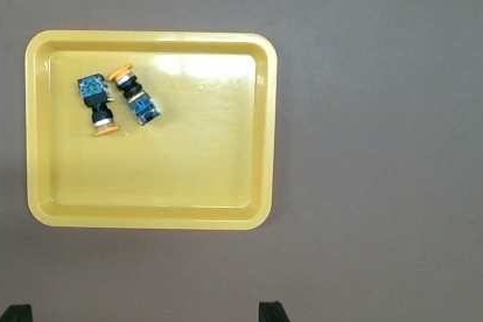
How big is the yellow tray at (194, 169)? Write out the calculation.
Real span ~ 33.0 cm
Edge pixels: (27, 127), (273, 132)
Apparent span = sqrt((273 - 27)**2 + (132 - 127)**2) = 246 px
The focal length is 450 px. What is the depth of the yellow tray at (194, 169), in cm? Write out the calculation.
Depth = focal length * real span / apparent span = 450 * 33.0 / 246 = 60.4 cm
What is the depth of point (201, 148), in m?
0.634
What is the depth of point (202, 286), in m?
0.653
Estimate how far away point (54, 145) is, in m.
0.636
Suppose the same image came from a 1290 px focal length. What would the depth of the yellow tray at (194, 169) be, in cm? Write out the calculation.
Depth = focal length * real span / apparent span = 1290 * 33.0 / 246 = 173.0 cm
